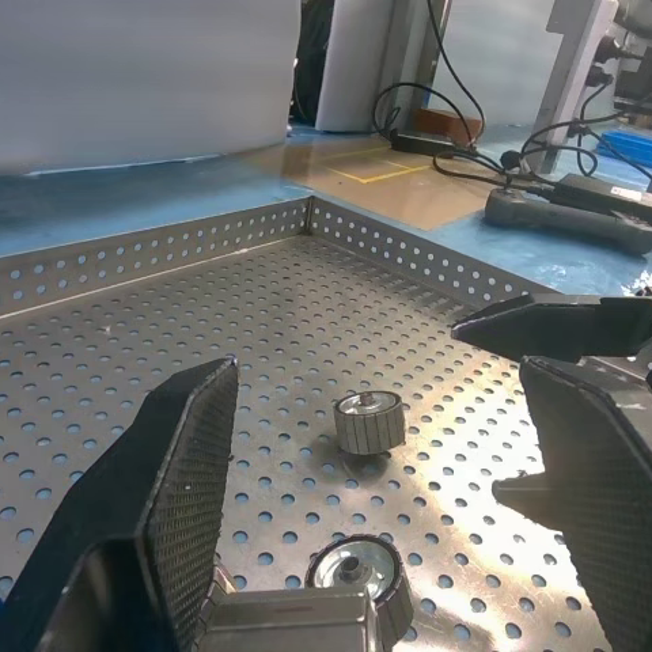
Q1. Estimate the ribbed metal roller at x=370, y=417's real width, not how big it looks in the image. I need it in mm. Tell me briefly.
A1. The ribbed metal roller at x=370, y=417: about 32 mm.

Q2. what depth is the ribbed metal roller at x=370, y=417 at
I need it in mm. Tell me briefly.
A2. 246 mm from the camera.

